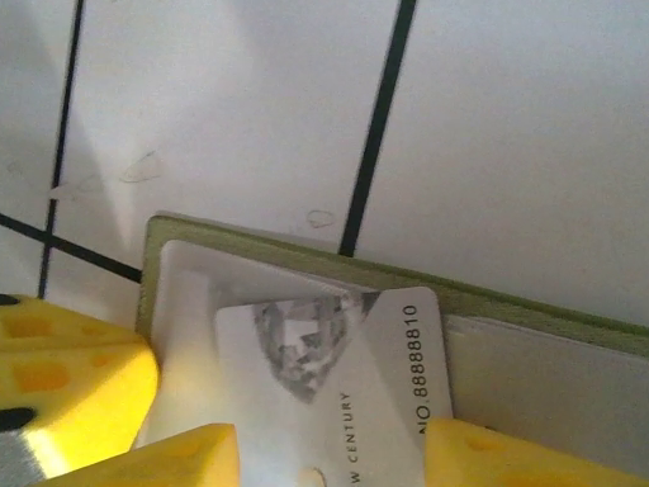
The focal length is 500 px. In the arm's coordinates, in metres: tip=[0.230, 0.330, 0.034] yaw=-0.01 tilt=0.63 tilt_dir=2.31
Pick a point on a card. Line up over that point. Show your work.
Card: at (336, 379)
Where the gripper would land: (355, 427)
Error right in the image ≈ -0.004 m
Error up in the image ≈ 0.010 m
Image right, in the arm's axes = (cos(yaw), sin(yaw)) = (cos(-0.01), sin(-0.01)) = (1.000, -0.010)
Image up, in the arm's axes = (-sin(yaw), cos(yaw)) = (0.010, 1.000)
Move = error right * image right + error up * image up = -0.004 * (1.000, -0.010) + 0.010 * (0.010, 1.000) = (-0.004, 0.010) m
Target = tip + move = (0.230, 0.330) + (-0.004, 0.010) = (0.226, 0.340) m
Length of the move = sqrt((-0.004)^2 + 0.010^2) = 0.011 m
Already lined up (within 0.02 m)? 0.011 < 0.02, so yes
